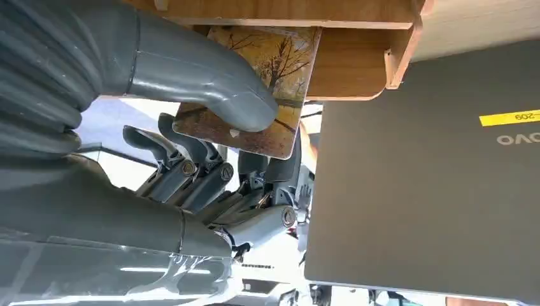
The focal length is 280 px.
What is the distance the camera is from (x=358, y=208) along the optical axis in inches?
9.05

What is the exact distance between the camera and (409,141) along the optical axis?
252 mm

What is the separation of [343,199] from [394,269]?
6.8 cm

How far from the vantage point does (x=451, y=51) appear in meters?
0.299

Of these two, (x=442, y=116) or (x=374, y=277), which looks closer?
(x=374, y=277)

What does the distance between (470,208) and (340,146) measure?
4.74 inches

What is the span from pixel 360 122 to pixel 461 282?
16.7 cm

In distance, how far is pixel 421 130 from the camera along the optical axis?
0.839ft

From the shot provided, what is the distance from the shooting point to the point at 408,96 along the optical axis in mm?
288

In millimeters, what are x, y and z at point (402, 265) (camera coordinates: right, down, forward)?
(92, 77, 190)

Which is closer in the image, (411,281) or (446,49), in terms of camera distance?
(411,281)

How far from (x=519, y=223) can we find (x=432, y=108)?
125 mm

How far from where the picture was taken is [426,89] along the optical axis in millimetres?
285

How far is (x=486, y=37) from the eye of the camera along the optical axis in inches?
11.03

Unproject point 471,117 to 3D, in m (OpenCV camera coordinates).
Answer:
(0.180, -0.034, 0.245)

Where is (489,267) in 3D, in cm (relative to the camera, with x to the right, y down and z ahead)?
(13.7, 7.0, 17.1)

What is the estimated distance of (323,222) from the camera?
234 millimetres

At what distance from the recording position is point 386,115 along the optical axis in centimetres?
28.3

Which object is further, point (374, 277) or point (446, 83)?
point (446, 83)

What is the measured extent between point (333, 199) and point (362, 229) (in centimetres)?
3.8

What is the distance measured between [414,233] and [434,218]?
1.9 centimetres
